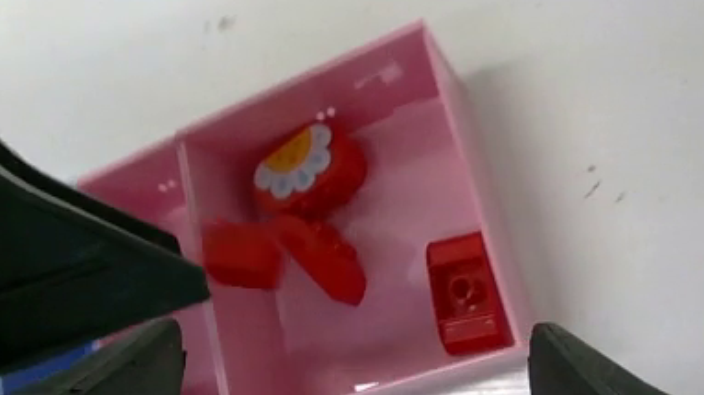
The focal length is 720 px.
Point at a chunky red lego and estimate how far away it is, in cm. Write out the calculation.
Location: (317, 169)
Endpoints: (264, 210), (355, 142)
Apparent span = sqrt((355 - 264)^2 + (210 - 142)^2) = 114 px
Real span ≈ 6.4 cm
Distance = focal length * real span / apparent span = 720 * 6.4 / 114 = 40.4 cm
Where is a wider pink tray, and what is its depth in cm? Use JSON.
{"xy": [287, 351], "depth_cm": 42.1}
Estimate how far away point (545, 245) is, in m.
0.382
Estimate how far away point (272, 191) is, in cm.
40.9
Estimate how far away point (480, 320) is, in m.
0.361
